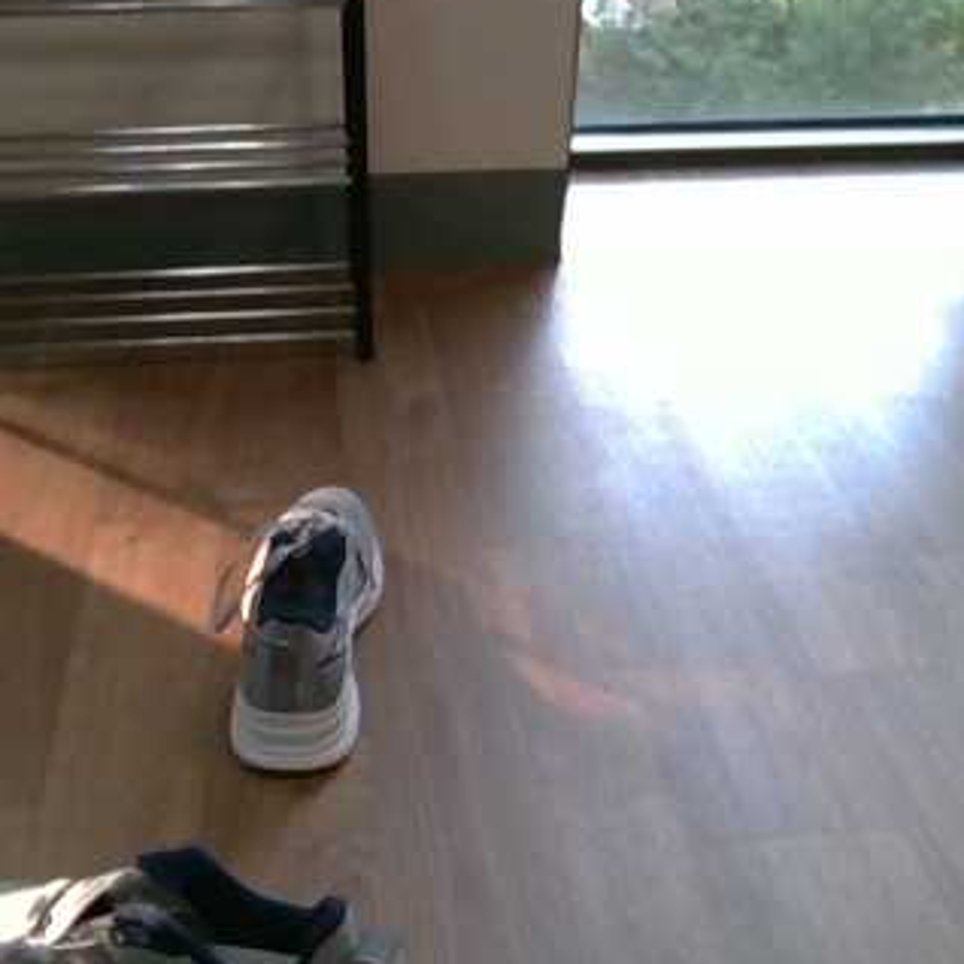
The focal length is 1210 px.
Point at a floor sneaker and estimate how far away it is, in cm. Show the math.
Position in the image: (313, 580)
Opposite edges: (268, 769), (318, 489)
Size in pixels = √((318 - 268)² + (769 - 489)²) = 284 px
Real size ≈ 18.9 cm
Distance = focal length × real size / size in pixels = 1210 × 18.9 / 284 = 80.5 cm
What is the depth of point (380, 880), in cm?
72.3
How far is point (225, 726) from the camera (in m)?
0.831
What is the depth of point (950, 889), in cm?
71.7
